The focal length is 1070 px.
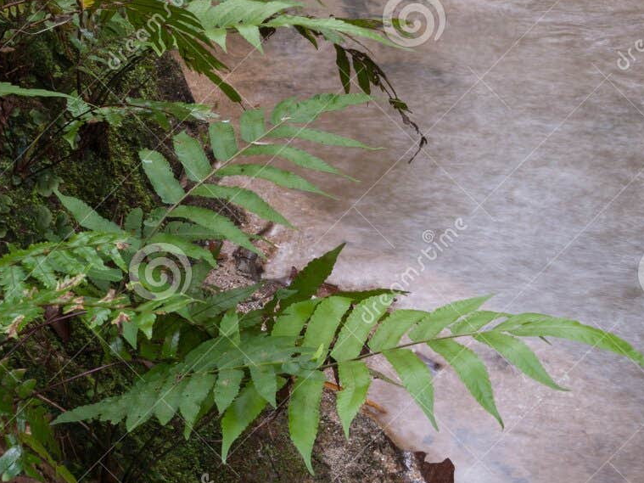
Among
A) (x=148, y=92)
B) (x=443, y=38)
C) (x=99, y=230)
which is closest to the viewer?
(x=99, y=230)

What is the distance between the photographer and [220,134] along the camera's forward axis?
3.04 meters

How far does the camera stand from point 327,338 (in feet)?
8.32

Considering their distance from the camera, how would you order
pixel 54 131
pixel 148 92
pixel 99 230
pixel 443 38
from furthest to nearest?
pixel 443 38
pixel 148 92
pixel 54 131
pixel 99 230

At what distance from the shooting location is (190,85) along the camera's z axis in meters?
5.51

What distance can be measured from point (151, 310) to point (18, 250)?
0.34 metres

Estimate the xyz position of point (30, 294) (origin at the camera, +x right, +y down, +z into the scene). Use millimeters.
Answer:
(-654, 119, 2387)

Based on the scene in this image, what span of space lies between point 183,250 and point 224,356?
0.31m

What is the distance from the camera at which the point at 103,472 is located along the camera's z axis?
2.88 m

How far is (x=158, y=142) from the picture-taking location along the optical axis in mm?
4028

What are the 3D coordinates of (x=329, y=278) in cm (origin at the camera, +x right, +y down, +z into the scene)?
(3, 15, 450)

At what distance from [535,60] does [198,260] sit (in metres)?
3.18

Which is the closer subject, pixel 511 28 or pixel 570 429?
pixel 570 429

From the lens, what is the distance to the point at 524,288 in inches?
180

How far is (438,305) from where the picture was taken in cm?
446

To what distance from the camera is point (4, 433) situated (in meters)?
2.45

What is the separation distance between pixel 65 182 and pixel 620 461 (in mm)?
2182

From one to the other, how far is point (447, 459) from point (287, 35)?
9.69ft

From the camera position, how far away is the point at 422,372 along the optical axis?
7.77ft

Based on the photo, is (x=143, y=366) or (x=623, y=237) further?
(x=623, y=237)

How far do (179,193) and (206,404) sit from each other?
575 millimetres

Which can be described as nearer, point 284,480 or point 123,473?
point 123,473

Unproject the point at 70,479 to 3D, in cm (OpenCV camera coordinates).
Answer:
(-58, 54, 248)
